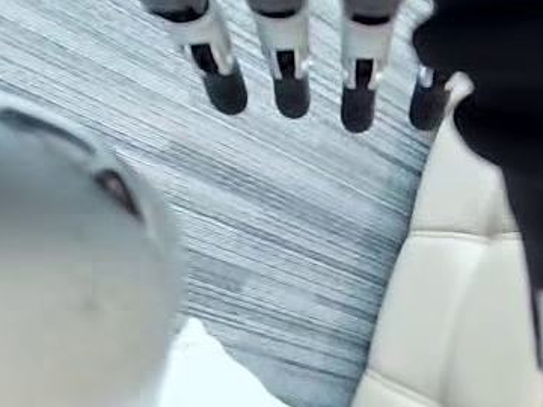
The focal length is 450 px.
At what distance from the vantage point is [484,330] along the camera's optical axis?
405mm

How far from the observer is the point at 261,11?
0.13 metres

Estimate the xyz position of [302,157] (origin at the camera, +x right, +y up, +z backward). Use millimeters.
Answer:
(43, 63, -616)

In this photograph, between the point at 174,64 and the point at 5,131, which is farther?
the point at 174,64

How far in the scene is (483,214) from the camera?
46.7 centimetres

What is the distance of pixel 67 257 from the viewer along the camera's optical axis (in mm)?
172

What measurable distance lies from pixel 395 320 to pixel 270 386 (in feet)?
0.60

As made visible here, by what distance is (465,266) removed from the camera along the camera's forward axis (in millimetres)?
462

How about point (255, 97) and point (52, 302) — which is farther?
point (255, 97)

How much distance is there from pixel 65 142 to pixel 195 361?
396 millimetres

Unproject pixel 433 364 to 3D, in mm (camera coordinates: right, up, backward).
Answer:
(168, -167, -453)

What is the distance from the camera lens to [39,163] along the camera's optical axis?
0.17 metres

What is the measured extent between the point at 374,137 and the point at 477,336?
33.3 centimetres

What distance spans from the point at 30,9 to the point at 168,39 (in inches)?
5.35

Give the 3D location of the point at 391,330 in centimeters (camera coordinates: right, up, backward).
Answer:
(14.7, -15.6, -54.2)

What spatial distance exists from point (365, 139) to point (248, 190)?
0.19 meters

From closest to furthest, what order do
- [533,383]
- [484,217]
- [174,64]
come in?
[533,383] → [484,217] → [174,64]

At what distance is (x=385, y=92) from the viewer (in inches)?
25.98

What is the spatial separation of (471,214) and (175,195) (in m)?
0.35

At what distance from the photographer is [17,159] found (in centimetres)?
16.3

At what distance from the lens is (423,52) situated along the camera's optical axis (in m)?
0.06

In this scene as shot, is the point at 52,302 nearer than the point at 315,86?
Yes

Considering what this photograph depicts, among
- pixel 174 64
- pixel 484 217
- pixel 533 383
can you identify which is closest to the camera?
pixel 533 383
